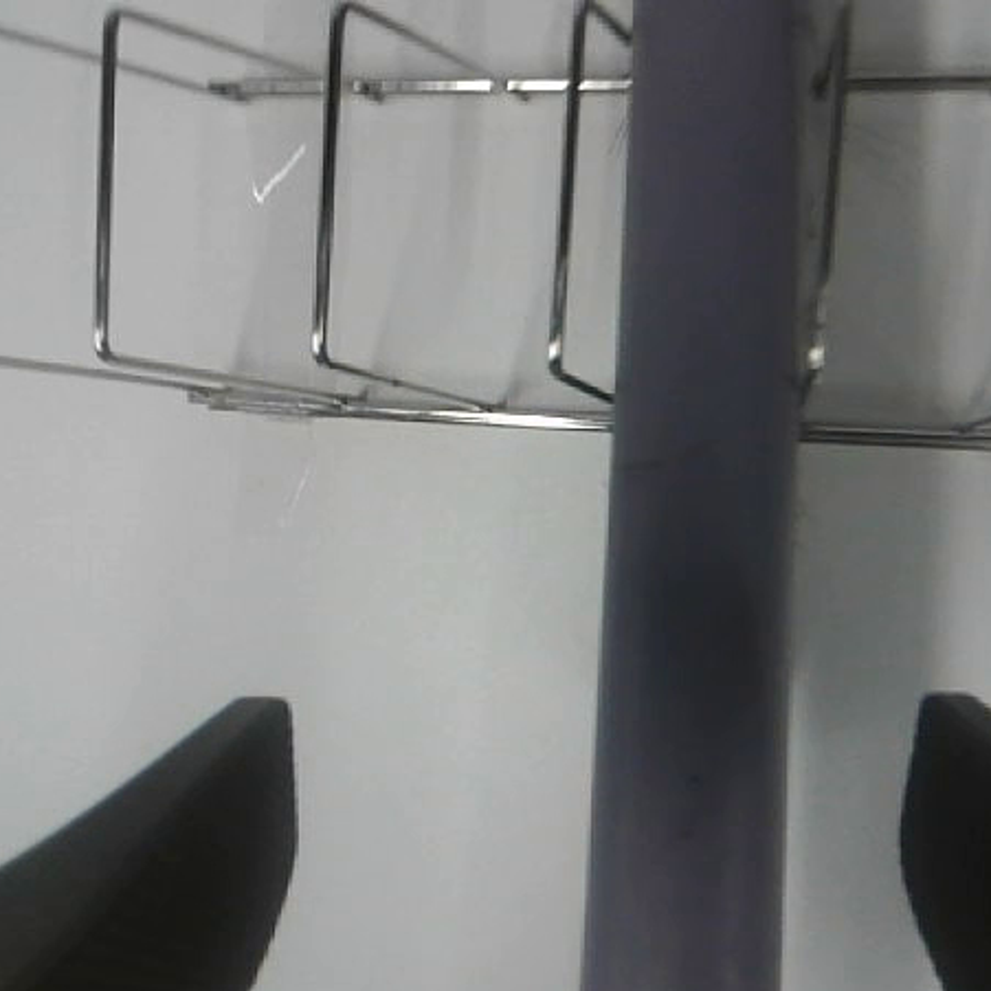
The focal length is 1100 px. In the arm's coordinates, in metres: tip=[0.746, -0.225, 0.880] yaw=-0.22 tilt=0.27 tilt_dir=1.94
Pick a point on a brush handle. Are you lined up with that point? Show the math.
Brush handle: at (704, 550)
Going straight down, the gripper lands at: (638, 657)
Offset right in the image ≈ 0.009 m
Offset up in the image ≈ 0.016 m
Image right, in the arm's axes = (cos(yaw), sin(yaw)) = (cos(-0.22), sin(-0.22)) = (0.976, -0.218)
Image up, in the arm's axes = (-sin(yaw), cos(yaw)) = (0.218, 0.976)
Move = offset right · image right + offset up · image up = 0.009 · (0.976, -0.218) + 0.016 · (0.218, 0.976) = (0.012, 0.014) m
New position = tip + move = (0.746, -0.225) + (0.012, 0.014) = (0.758, -0.211) m
Distance to move = √(0.012² + 0.014²) = 0.018 m
Lined up (within 0.02 m)? 0.018 < 0.02, so yes
